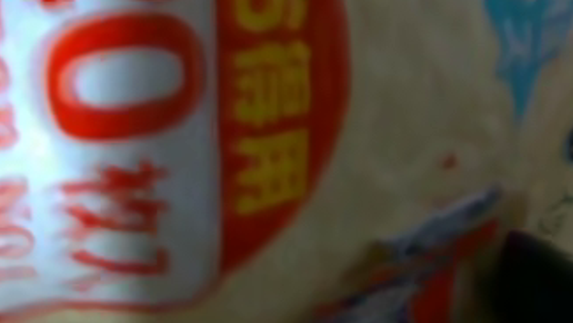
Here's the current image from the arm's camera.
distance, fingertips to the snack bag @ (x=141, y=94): 4 cm
